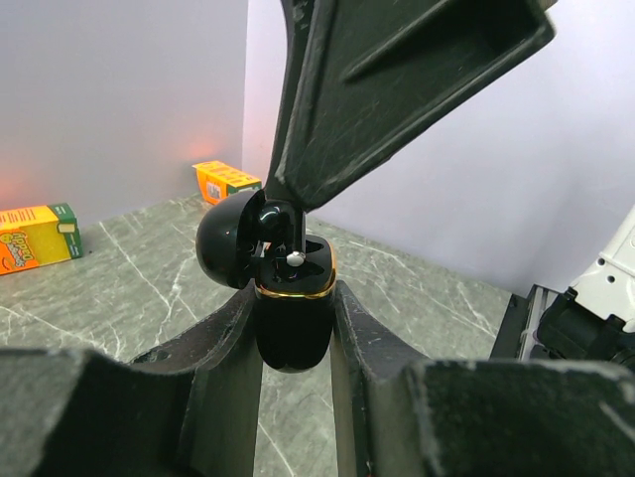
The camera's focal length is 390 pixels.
> Which has the larger distance to the camera, the point at <134, 182> or the point at <25, 49>?
the point at <134, 182>
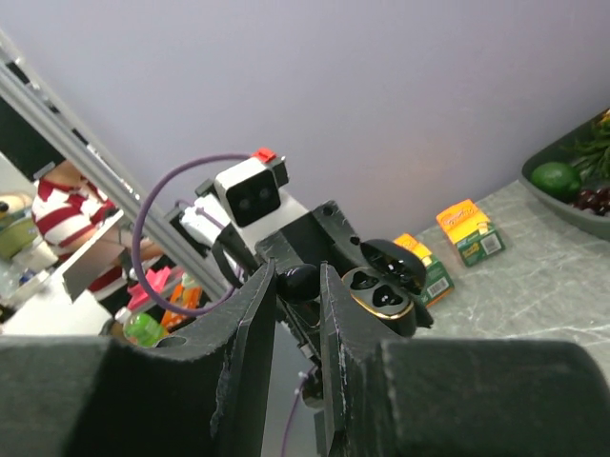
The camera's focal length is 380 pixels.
> Which has the larger distance to the camera, the point at <215, 348> or the point at <504, 110>?
the point at <504, 110>
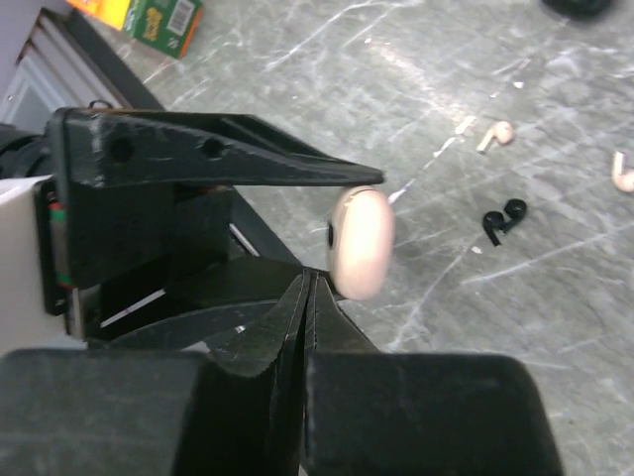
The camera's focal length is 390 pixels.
> Which has the larger distance to the camera, the point at <321, 223> or the point at <85, 230>?
the point at <321, 223>
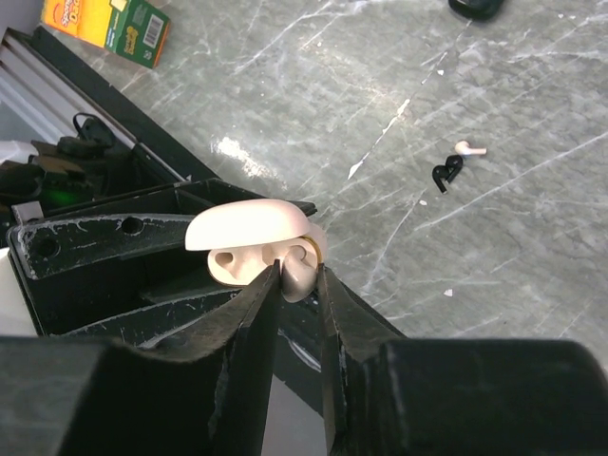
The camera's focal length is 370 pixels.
> Which has the larger distance to the camera, the point at <209, 202> or the point at <460, 181>?
the point at <460, 181>
